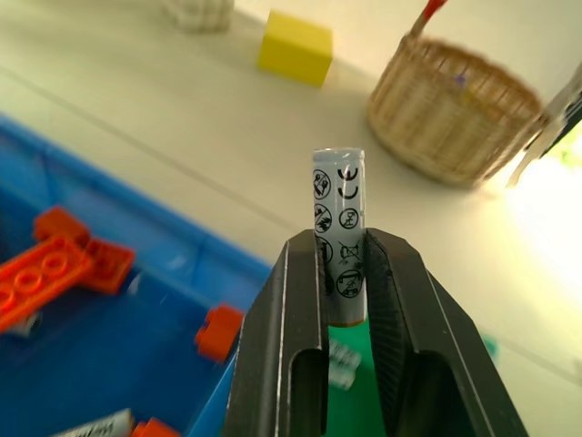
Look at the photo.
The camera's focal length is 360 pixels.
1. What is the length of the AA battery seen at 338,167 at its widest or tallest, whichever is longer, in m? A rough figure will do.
About 0.05 m.
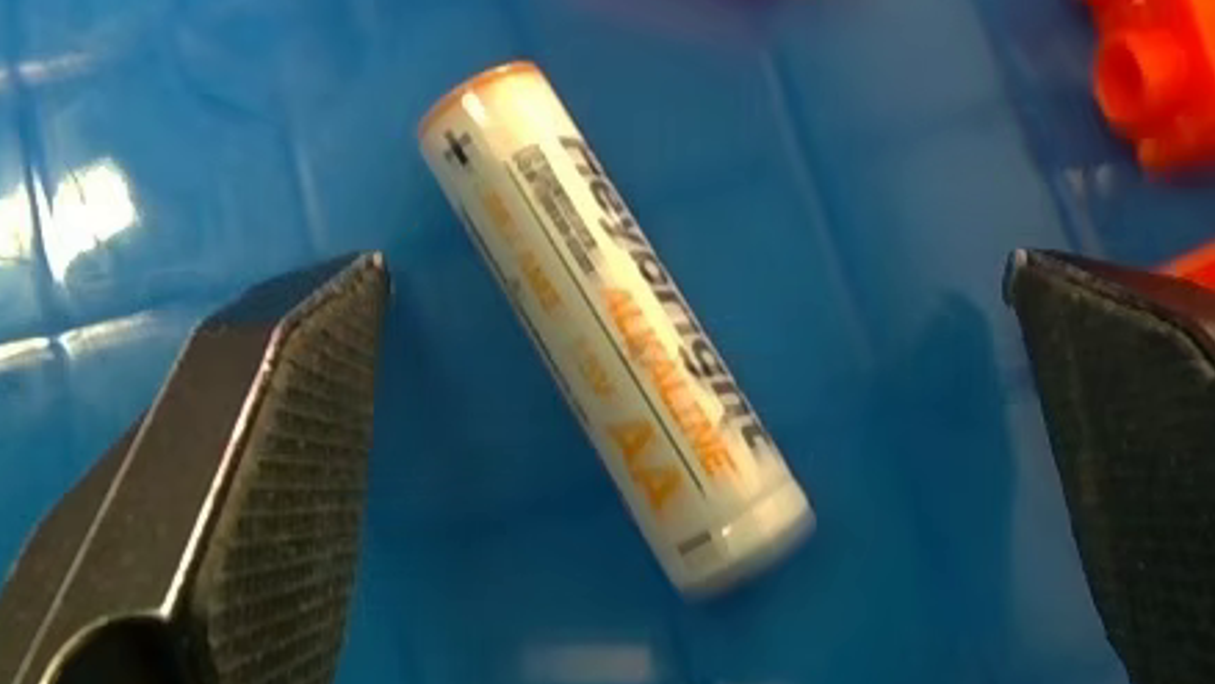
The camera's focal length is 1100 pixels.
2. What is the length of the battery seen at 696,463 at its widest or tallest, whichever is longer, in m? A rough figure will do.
About 0.05 m.
